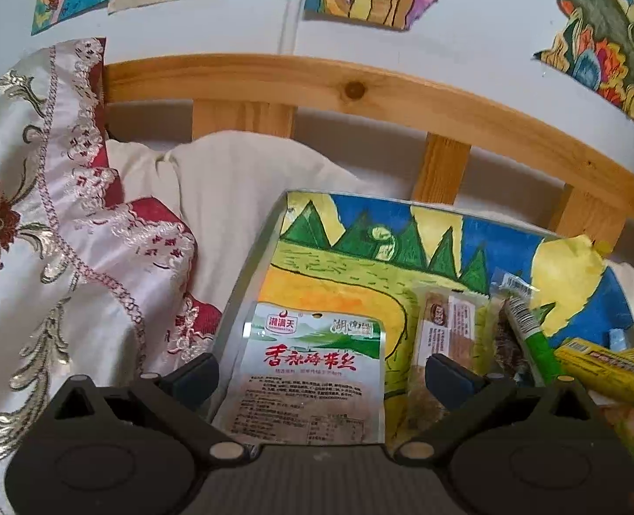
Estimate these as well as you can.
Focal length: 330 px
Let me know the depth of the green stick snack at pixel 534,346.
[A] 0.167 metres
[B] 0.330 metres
A
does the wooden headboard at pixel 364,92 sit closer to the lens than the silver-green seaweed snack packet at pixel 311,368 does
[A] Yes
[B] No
B
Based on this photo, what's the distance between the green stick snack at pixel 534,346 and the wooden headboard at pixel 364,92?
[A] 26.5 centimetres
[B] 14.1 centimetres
A
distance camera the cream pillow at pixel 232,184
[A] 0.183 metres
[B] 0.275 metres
B
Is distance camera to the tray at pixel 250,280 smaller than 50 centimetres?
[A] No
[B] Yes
B
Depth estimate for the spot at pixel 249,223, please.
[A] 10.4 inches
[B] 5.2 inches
A
